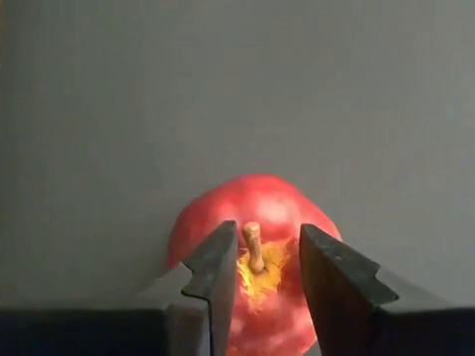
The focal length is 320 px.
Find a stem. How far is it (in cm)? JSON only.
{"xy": [251, 231], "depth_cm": 10.2}
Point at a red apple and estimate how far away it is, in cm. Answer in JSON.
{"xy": [257, 201], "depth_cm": 11.4}
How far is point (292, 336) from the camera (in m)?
0.100
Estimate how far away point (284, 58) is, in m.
0.232
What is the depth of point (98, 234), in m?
0.182
